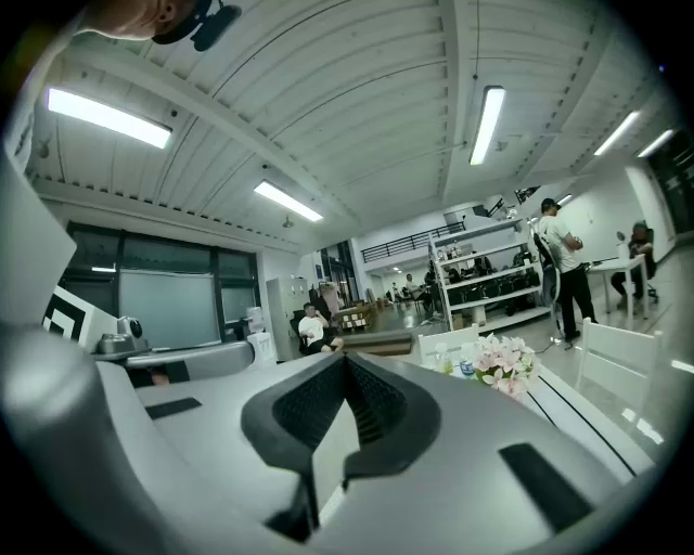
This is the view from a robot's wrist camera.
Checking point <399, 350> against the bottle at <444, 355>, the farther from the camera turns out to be point <399, 350>.
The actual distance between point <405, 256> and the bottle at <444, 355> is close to 5.5m.
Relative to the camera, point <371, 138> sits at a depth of 1.6m.
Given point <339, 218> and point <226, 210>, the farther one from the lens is point <339, 218>.
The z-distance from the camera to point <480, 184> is 2.6m.
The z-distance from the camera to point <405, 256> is 5.6m.
